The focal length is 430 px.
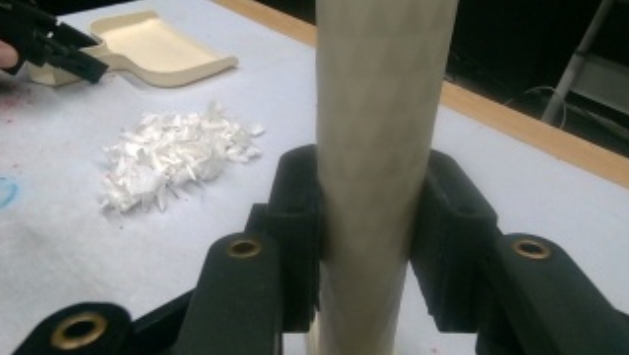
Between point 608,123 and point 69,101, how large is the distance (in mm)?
1822

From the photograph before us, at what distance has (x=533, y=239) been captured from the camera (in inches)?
2.87

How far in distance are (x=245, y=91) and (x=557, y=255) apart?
16.33 inches

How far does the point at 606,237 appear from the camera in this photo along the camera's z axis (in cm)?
33.3

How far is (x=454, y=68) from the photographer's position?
6.624 feet

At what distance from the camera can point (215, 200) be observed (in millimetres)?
327

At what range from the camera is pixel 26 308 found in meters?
0.248

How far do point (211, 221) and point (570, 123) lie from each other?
1.696 meters

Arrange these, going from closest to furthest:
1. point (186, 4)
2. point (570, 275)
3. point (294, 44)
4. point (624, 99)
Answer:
1. point (570, 275)
2. point (294, 44)
3. point (186, 4)
4. point (624, 99)

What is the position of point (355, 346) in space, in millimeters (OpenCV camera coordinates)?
(12, 50, 127)

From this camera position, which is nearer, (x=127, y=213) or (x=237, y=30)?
(x=127, y=213)

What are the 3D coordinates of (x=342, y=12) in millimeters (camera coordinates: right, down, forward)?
(4, -26, 67)

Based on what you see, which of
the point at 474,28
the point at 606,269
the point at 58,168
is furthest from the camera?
the point at 474,28

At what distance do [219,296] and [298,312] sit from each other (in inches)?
1.00

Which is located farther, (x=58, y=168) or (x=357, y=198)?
(x=58, y=168)

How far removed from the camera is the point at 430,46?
0.228ft

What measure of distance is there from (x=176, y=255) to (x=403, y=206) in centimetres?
22.9

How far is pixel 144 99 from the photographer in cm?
42.6

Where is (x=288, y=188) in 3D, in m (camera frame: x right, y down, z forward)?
(-0.005, 0.002, 0.087)

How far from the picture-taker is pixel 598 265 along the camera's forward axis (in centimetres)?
30.9

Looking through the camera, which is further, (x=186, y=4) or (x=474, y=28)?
(x=474, y=28)

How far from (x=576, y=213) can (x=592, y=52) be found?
137.1 cm

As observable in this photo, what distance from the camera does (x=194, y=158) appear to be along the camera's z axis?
354 mm
